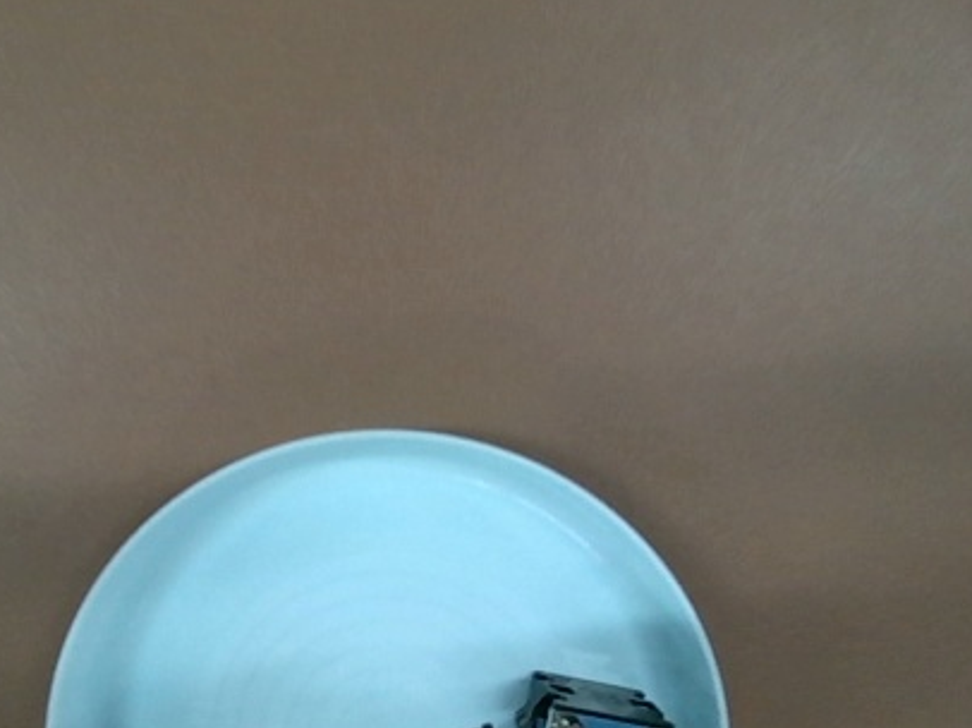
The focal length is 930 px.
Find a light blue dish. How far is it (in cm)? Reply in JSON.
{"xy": [353, 599], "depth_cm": 26.3}
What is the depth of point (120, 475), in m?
0.261
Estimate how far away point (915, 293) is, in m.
0.251
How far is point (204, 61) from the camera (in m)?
0.245
